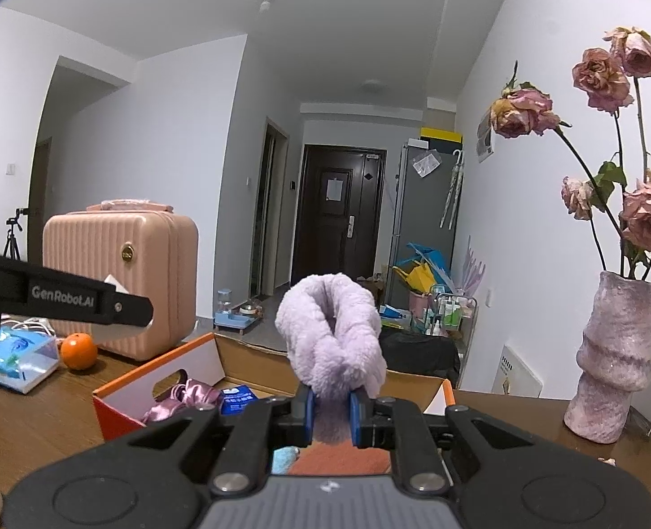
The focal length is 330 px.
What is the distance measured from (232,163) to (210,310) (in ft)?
4.393

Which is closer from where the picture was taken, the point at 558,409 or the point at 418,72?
the point at 558,409

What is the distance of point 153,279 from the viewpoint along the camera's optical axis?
44.7cm

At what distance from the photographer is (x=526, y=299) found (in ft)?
3.832

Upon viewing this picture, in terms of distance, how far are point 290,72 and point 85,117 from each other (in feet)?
8.176

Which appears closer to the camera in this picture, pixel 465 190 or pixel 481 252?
pixel 481 252

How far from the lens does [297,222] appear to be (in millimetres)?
4939

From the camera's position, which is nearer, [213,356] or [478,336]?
[213,356]

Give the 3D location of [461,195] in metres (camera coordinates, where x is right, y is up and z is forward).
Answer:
(1.186, 0.634, 2.740)

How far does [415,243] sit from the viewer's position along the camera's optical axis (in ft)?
9.511

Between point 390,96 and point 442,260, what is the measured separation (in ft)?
8.365

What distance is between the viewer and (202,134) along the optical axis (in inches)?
105.33

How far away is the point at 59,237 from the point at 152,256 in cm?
22.7

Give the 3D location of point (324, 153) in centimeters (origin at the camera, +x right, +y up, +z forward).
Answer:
(-2.4, 164.1, 475.4)

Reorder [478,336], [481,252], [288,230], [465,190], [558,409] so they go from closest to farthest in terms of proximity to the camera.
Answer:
[558,409] < [478,336] < [481,252] < [465,190] < [288,230]

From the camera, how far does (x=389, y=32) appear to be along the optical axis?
2339 mm

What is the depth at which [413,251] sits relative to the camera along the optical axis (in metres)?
2.817

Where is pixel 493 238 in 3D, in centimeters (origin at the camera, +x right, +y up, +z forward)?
(94.5, 16.9, 171.9)

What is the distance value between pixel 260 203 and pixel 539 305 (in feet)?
10.799

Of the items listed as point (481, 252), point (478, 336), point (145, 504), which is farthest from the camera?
point (481, 252)

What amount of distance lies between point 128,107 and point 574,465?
3.884 metres

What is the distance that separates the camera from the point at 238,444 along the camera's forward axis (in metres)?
0.067

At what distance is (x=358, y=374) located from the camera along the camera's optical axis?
11.8 cm
